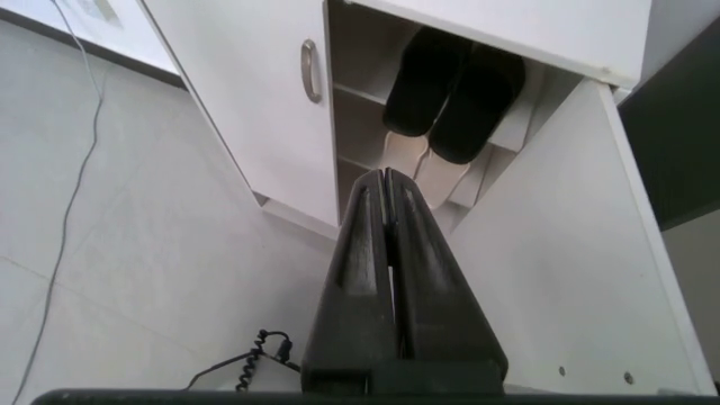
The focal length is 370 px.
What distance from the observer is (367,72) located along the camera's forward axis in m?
0.609

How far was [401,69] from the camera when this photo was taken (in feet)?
1.910

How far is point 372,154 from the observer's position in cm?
74.7

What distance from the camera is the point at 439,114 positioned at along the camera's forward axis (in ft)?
1.884

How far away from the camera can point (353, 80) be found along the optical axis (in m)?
0.602

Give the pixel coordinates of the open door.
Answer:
(563, 259)

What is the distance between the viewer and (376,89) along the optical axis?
0.593 metres

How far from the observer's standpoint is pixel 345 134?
791mm

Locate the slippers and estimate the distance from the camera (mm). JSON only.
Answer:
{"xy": [460, 86], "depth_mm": 553}

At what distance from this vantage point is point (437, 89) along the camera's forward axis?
0.567 meters
